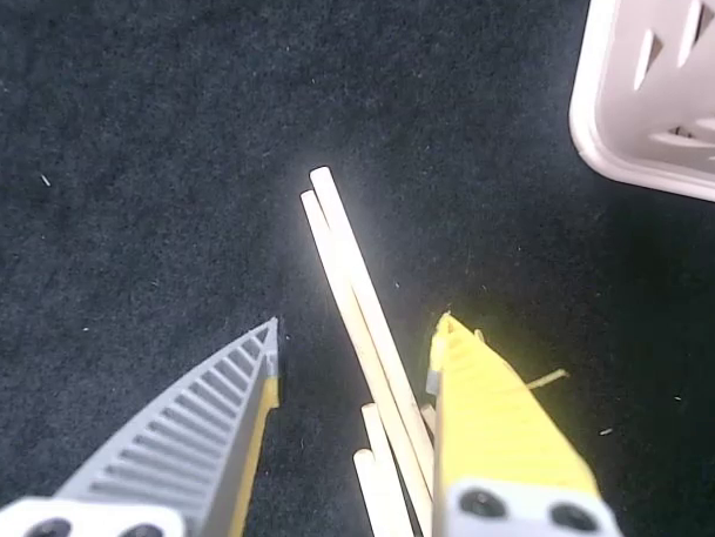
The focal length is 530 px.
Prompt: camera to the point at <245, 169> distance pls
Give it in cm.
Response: 15.8 cm

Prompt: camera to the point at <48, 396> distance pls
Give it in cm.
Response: 15.5 cm

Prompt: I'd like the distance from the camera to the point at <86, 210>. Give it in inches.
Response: 6.1 in

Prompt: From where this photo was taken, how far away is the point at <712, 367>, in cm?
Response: 16.9 cm

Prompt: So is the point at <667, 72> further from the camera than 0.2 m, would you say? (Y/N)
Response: N

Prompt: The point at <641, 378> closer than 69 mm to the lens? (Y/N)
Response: N

